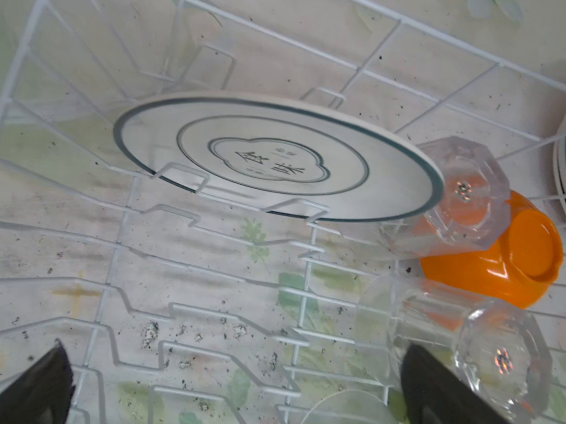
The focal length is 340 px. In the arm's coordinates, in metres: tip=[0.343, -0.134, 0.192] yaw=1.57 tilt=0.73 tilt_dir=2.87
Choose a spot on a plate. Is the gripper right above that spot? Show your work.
Plate: pixel (269, 157)
Going straight down, the gripper lands at: (179, 302)
Offset right in the image ≈ 0.038 m
Offset up in the image ≈ 0.082 m
Image right, in the arm's axes = (cos(yaw), sin(yaw)) = (cos(1.57), sin(1.57)) = (0.001, 1.000)
Image up, in the arm's axes = (-sin(yaw), cos(yaw)) = (-1.000, 0.001)
Move = offset right · image right + offset up · image up = 0.038 · (0.001, 1.000) + 0.082 · (-1.000, 0.001) = (-0.082, 0.038) m
New position = tip + move = (0.343, -0.134) + (-0.082, 0.038) = (0.261, -0.096) m
Distance to move = √((-0.082)² + 0.038²) = 0.090 m
Lined up (within 0.02 m)? 0.090 ≥ 0.02, so no
